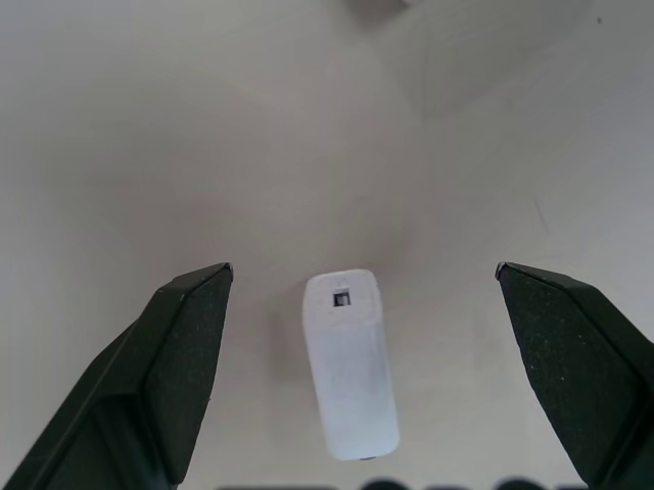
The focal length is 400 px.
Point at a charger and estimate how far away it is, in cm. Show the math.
Position in the image: (349, 360)
Endpoints: (336, 271), (362, 458)
Apparent size = sqrt((362 - 336)^2 + (458 - 271)^2) = 189 px
Actual size: about 5.6 cm
Distance from the camera = focal length * actual size / apparent size = 400 * 5.6 / 189 = 11.9 cm
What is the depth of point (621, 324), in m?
0.067
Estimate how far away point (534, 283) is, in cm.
8.6
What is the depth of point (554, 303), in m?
0.079
